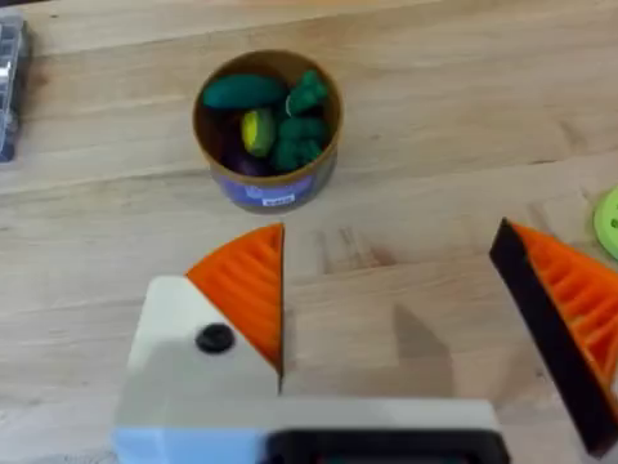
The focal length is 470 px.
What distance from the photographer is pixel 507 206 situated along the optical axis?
0.43 m

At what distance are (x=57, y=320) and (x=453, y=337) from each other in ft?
1.16

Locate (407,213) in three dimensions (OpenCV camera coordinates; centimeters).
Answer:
(8.9, -1.7, 43.6)

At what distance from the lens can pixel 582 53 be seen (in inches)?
18.38

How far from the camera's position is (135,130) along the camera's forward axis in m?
0.46

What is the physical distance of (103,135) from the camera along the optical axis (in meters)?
0.46

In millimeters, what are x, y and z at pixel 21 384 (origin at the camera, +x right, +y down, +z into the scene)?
(-257, 136, 398)

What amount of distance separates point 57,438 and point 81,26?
40.9cm

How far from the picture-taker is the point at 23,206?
1.439 ft

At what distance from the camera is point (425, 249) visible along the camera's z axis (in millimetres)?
427

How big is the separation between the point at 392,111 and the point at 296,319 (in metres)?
0.22

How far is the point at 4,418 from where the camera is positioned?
39.1 cm

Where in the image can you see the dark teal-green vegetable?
(243, 89)

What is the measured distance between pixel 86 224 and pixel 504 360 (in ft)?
1.30

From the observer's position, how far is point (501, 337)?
0.41m
